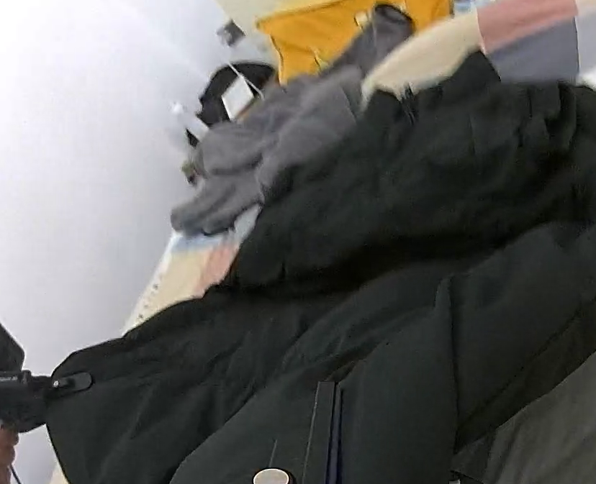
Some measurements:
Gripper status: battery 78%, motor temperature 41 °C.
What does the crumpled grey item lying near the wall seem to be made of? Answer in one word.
Fabric
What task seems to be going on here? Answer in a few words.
Handling or folding clothes
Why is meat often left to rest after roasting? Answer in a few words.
To help keep it juicy
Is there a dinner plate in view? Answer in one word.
No
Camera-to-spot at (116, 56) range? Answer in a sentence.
In camera coordinates, the spot at (116, 56) has a depth of 1.65 meters.
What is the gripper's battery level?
The gripper's battery is at 78%.
